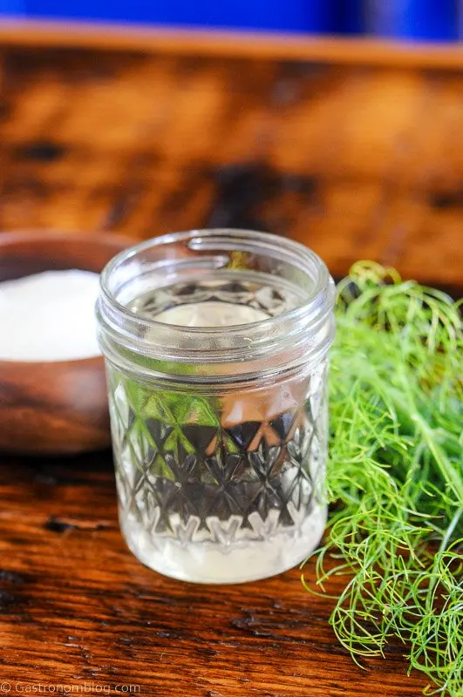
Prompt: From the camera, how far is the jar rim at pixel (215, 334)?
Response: 40.3 centimetres.

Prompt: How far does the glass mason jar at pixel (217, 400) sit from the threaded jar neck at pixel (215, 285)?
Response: 6.5 centimetres.

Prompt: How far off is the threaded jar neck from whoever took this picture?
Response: 46.9 centimetres.

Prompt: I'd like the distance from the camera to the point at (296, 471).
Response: 43.6 centimetres.

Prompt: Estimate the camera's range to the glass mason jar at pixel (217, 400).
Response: 41.5 centimetres.

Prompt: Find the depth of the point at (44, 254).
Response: 51.7 centimetres.

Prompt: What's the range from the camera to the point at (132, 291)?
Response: 45.7 centimetres.

